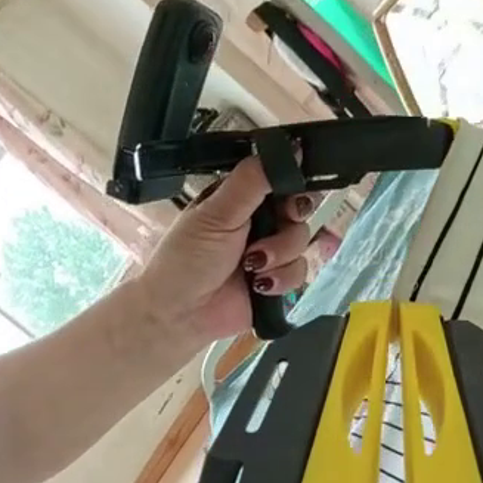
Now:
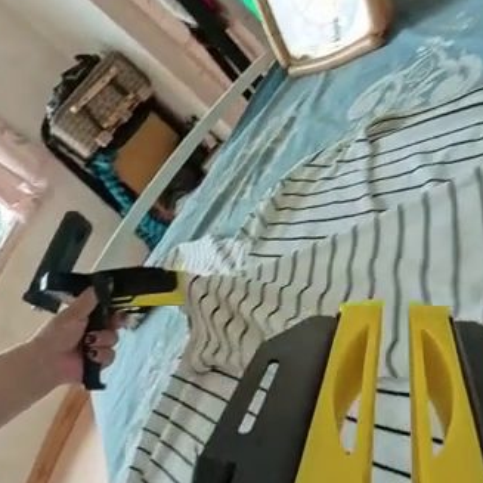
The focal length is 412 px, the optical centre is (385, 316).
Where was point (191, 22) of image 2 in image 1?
[317, 84]
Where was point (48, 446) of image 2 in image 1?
[142, 478]
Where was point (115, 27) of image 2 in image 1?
[237, 86]
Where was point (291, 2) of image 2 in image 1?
[427, 68]
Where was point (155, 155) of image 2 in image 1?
hidden
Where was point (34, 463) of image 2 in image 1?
out of view
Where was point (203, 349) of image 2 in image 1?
hidden
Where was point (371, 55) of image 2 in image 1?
out of view
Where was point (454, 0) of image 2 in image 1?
out of view
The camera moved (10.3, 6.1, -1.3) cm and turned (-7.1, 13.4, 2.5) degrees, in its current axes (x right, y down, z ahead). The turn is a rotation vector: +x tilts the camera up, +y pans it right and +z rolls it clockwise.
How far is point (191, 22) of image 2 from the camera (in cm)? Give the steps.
Match in image 1: (317, 84)
Lens distortion: too large to triangulate
Estimated depth ≈ 97.4 cm
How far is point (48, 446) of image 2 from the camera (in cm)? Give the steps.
Match in image 1: (142, 478)
Lens distortion: too large to triangulate
Estimated depth ≈ 275.0 cm
